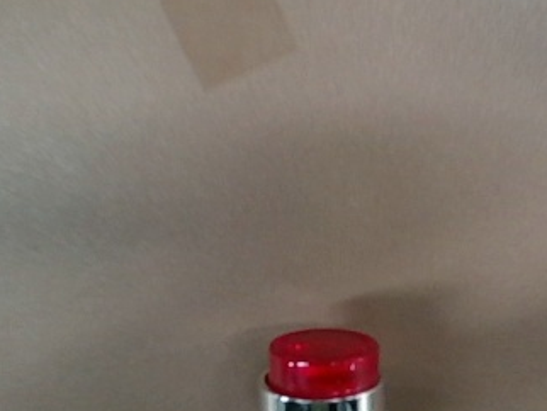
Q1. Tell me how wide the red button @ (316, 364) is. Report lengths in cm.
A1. 2.2

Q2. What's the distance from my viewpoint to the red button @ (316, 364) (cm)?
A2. 13.2

